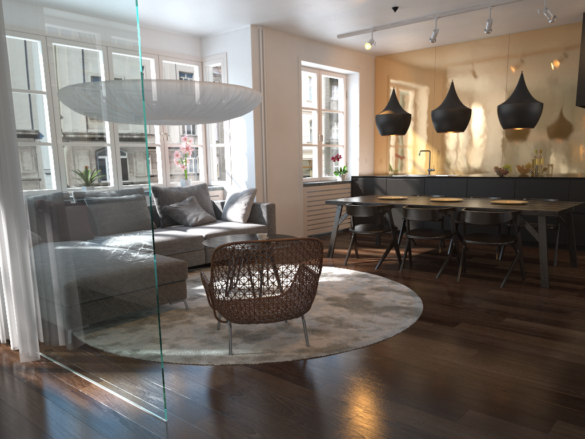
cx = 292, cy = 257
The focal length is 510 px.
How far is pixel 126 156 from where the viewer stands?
7.07 ft

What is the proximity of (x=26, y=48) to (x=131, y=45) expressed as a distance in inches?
38.5

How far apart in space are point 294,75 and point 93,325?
5.23m

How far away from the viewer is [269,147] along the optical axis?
21.8 ft

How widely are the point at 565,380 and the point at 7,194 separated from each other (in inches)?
122

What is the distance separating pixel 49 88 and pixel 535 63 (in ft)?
20.9

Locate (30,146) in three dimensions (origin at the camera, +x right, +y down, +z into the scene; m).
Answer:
(-1.43, -0.60, 2.76)

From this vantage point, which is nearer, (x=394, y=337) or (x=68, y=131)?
(x=68, y=131)

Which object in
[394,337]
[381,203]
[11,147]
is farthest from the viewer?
[381,203]

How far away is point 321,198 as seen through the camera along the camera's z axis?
7.60 meters

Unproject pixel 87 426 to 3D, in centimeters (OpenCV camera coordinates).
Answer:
(-91, 75, 225)

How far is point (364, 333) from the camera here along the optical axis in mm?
3358

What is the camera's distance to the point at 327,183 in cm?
767

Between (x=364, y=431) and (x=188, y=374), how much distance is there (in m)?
1.08

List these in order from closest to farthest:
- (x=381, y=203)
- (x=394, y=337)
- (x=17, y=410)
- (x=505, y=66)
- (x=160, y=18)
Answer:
(x=17, y=410)
(x=394, y=337)
(x=381, y=203)
(x=160, y=18)
(x=505, y=66)

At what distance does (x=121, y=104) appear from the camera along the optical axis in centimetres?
212

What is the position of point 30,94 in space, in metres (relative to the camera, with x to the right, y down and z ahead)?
(-1.38, -0.86, 2.66)

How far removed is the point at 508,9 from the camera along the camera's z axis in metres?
5.75

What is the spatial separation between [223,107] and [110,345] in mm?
1786

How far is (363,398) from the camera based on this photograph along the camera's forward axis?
246cm

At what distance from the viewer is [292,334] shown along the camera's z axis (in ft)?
11.1

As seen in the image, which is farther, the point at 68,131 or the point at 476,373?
the point at 476,373
